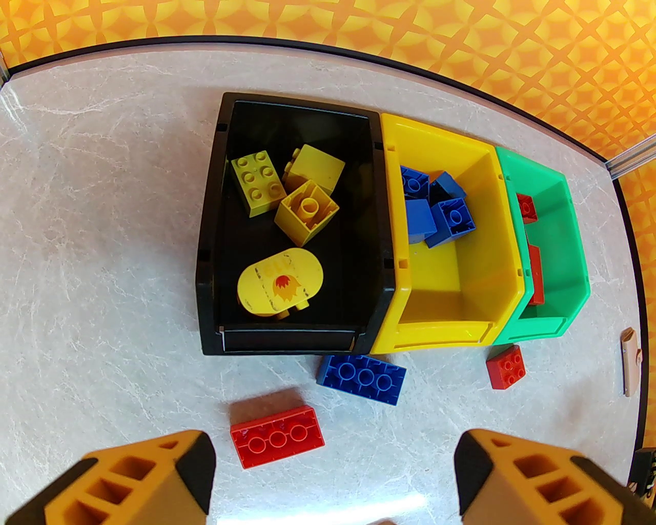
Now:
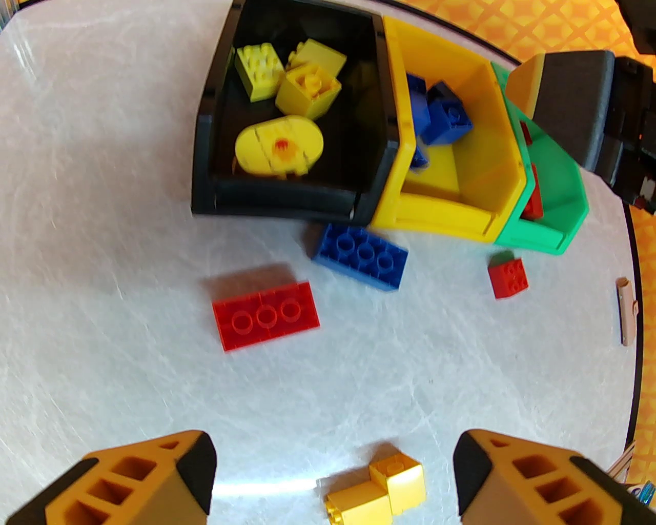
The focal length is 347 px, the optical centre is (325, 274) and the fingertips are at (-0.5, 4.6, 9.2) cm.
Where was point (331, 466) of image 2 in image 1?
out of view
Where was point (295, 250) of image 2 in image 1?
[301, 373]
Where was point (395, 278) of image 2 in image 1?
[394, 394]
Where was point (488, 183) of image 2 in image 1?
[488, 289]
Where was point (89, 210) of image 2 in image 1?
[106, 335]
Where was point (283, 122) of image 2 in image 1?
[282, 256]
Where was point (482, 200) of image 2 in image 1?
[481, 305]
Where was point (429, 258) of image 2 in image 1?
[428, 363]
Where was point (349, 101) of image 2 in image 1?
[349, 209]
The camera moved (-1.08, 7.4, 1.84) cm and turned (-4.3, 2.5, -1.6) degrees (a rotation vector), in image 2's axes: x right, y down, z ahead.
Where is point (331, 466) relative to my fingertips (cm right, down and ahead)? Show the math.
In image 1: out of view, so can't triangulate
Depth ~ 23.3 cm
Right of the camera ~ 0.4 cm
Down from the camera ~ 14.7 cm
From the fingertips = (right, down, depth) - fingertips = (0.4, 14.7, 23.3) - (-0.5, 4.6, 9.2) = (0.9, 10.1, 14.1) cm
If I closed now, would that point be between the fingertips? no
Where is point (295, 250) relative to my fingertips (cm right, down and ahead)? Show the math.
In image 1: (301, 373)
Lens distortion: small
With the camera's turn undone = (301, 373) rotated by (4.3, -2.5, 1.6) degrees = (284, 345)
Disparity in y = 345 - 250 = 95 px
Pixels from centre = 345 - 274 = 71 px
Depth = (focal length * move down - pixels from centre * move ahead) / disparity = (347 * 7.4 - 71 * 1.84) / 95 = (2567.8 - 130.64) / 95 = 2437.16 / 95 = 25.7 cm
Right of the camera = (x - centre x) * depth / focal length = (295 - 325) * 25.7 / 347 = -2.2 cm
Down from the camera = (y - centre y) * depth / focal length = (250 - 274) * 25.7 / 347 = -1.8 cm
From the fingertips = (right, down, depth) - fingertips = (-2.2, -1.8, 25.7) - (-0.5, 4.6, 9.2) = (-1.7, -6.4, 16.5) cm
If I closed now, would that point be between the fingertips? no
